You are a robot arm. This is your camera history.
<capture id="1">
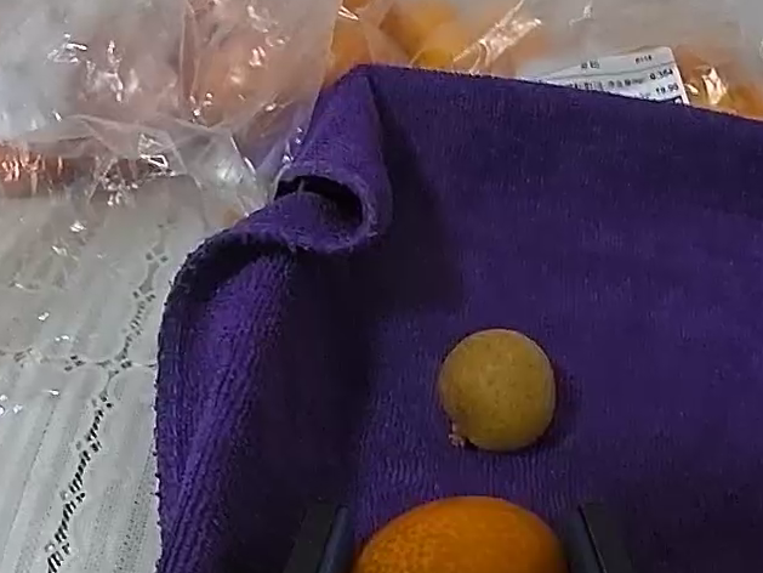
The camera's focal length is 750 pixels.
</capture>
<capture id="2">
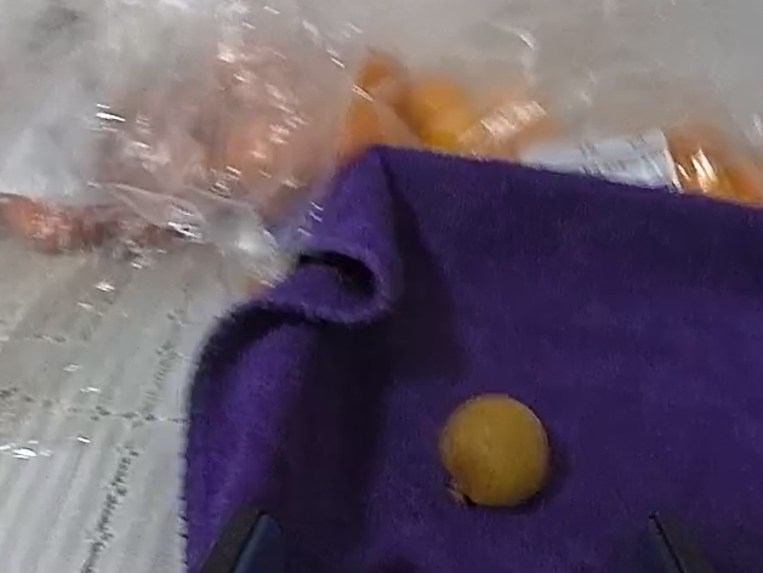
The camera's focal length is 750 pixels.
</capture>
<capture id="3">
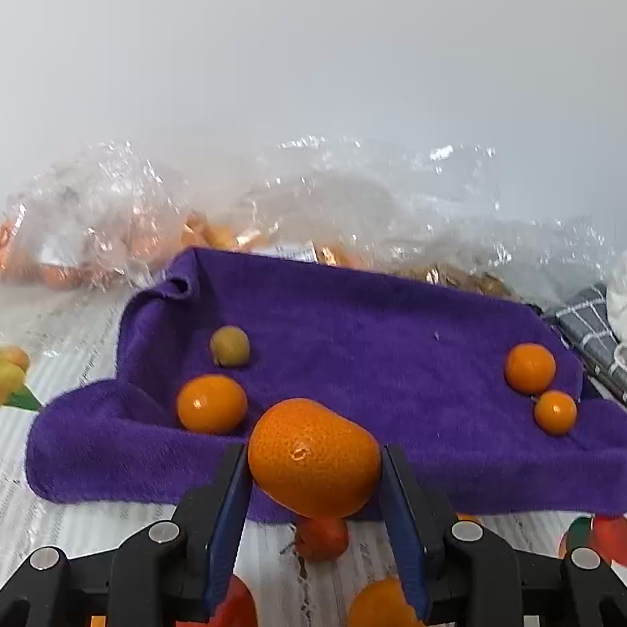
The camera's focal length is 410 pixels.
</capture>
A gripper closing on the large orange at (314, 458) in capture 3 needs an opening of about 0.037m.
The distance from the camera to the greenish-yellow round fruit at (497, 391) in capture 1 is 0.152m.
